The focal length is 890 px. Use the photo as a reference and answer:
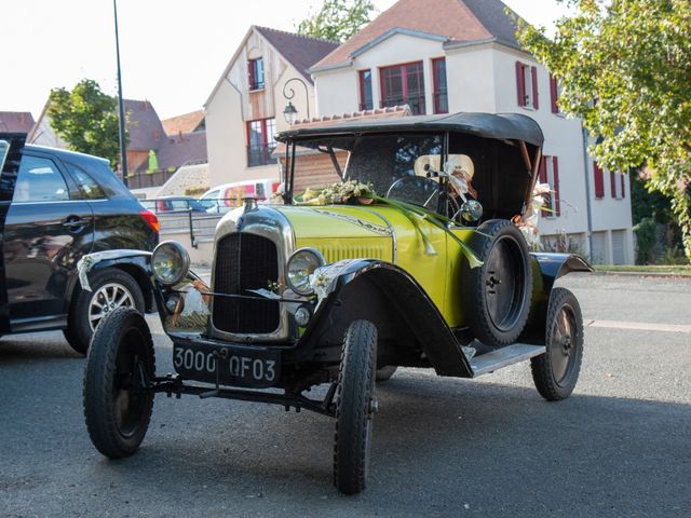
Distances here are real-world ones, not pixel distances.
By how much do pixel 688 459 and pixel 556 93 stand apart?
30.0m

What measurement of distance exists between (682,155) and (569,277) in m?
3.39

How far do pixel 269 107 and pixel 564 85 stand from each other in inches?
950

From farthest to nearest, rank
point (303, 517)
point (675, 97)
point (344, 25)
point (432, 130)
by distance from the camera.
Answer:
point (344, 25)
point (675, 97)
point (432, 130)
point (303, 517)

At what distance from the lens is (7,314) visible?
755 cm

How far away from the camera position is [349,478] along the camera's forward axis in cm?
427

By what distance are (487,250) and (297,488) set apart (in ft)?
7.37

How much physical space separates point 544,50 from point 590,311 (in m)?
8.37

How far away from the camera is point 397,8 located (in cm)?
3466

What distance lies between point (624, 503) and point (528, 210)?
3.38 meters

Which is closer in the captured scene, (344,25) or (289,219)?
(289,219)

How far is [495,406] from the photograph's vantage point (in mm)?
6539

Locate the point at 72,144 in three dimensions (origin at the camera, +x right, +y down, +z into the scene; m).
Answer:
(-11.71, -4.94, 38.41)

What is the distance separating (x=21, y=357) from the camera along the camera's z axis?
8.38 meters

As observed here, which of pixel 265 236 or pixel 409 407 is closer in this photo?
pixel 265 236

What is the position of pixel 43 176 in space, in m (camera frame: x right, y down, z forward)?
(-2.69, -0.74, 7.98)

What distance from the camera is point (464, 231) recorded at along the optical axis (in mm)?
6090

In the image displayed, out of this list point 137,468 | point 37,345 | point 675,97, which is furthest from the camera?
point 675,97

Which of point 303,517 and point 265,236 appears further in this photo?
point 265,236

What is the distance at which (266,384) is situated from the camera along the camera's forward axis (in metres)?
4.64

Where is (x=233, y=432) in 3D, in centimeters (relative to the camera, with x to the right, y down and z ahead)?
(-71, 110, 570)

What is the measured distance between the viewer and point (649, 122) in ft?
57.1

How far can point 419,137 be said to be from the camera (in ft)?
21.3
